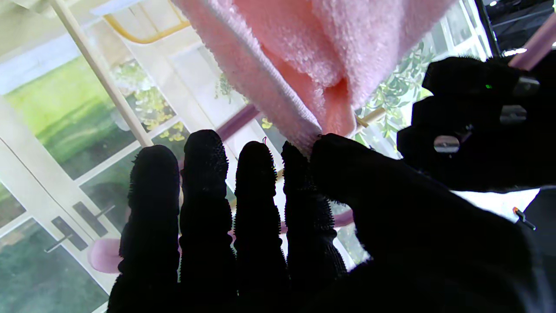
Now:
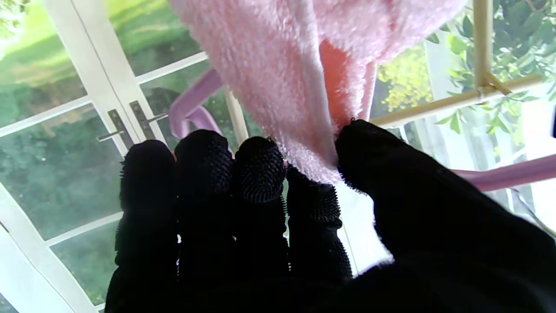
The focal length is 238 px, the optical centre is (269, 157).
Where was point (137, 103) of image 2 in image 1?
[81, 204]
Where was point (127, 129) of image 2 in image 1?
[76, 231]
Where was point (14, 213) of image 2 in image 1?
out of view
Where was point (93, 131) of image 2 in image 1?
[38, 245]
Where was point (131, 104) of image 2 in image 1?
[74, 206]
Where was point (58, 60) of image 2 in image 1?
out of view
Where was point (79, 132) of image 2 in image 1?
[24, 250]
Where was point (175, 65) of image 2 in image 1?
[111, 159]
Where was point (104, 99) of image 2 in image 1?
[44, 210]
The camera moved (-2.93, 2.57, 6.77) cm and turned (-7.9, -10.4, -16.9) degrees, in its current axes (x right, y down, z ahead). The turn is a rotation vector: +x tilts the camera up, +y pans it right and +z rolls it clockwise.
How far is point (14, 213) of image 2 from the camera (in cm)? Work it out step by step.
In image 1: out of view, so can't triangulate
Estimated depth ≈ 43.4 cm
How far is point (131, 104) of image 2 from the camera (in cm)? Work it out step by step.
In image 1: (74, 206)
Lens distortion: small
Corrected for the turn = (74, 206) rotated by (7.9, 10.4, 16.9) degrees = (137, 124)
Shift in y = 124 - 104 = 20 px
Pixels from centre = 124 - 157 = -33 px
Depth = (focal length × move down - pixels from centre × move ahead) / shift = (238 × 2.57 - (-33) × 6.77) / 20 = (611.66 - (-223.41)) / 20 = 835.07 / 20 = 41.8 cm
